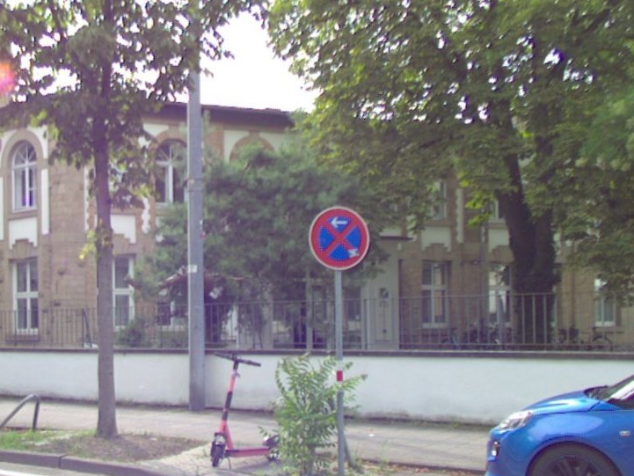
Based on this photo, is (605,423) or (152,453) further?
(152,453)

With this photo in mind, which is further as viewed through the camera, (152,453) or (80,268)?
(80,268)

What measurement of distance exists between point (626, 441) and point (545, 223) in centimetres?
1631

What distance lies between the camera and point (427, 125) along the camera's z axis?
888 inches

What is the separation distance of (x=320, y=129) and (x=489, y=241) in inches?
498

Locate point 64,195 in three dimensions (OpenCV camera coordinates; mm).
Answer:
(-7156, -1248, 24531)

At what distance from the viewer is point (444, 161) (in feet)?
68.4

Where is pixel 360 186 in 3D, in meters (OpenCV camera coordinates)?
(0.93, -1.15, 21.68)

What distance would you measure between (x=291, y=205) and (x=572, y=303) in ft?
58.4

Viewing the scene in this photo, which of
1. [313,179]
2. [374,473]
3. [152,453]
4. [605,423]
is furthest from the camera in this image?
[313,179]

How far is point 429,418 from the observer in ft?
41.9

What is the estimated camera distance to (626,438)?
23.2 feet

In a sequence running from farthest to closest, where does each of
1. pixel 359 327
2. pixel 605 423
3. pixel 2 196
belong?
pixel 359 327 > pixel 2 196 > pixel 605 423

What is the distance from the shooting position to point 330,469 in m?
8.90

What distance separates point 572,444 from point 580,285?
94.8 feet

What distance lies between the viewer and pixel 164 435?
11.3 meters

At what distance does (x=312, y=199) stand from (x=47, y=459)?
11647 millimetres

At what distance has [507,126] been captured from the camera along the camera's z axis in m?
21.0

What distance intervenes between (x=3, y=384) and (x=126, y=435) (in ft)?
24.2

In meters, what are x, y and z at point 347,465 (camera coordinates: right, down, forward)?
(0.32, 2.40, 9.78)

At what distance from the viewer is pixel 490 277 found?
33.2 metres

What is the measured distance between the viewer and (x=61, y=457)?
31.3 ft

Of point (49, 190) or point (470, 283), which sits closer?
point (49, 190)
